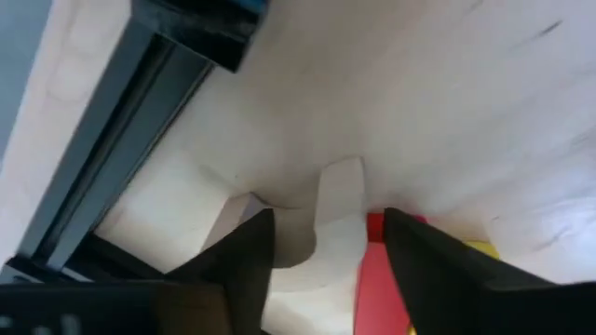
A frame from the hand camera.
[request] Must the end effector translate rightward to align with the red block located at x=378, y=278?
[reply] Yes
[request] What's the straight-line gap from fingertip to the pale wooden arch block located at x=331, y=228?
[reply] 23 millimeters
